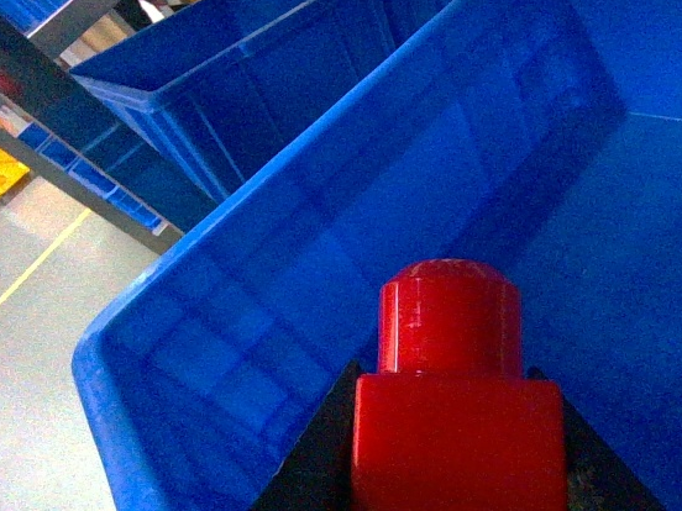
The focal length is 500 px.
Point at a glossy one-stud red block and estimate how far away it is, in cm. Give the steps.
Position in the image: (456, 433)
Edge pixels: (357, 385), (554, 385)
Size in pixels = 554 - 357 = 197 px
Actual size ≈ 3.0 cm
Distance from the camera = focal length · actual size / size in pixels = 500 · 3.0 / 197 = 7.6 cm
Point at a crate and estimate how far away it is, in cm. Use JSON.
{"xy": [575, 133], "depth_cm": 41.0}
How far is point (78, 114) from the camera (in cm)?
34.8
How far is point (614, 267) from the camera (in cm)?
33.5
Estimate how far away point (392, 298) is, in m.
0.09
